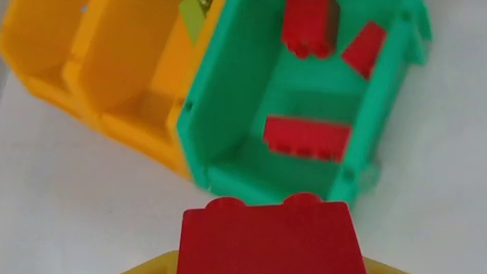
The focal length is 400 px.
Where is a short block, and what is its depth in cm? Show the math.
Pixel: (310, 20)
Edge pixels: (283, 23), (337, 23)
Span in pixels = 337 − 283 = 54 px
Physical span ≈ 4.0 cm
Distance from the camera = focal length × physical span ÷ span in pixels = 400 × 4.0 ÷ 54 = 29.6 cm
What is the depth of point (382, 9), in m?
0.27
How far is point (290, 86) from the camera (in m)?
0.32
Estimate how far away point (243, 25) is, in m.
0.27
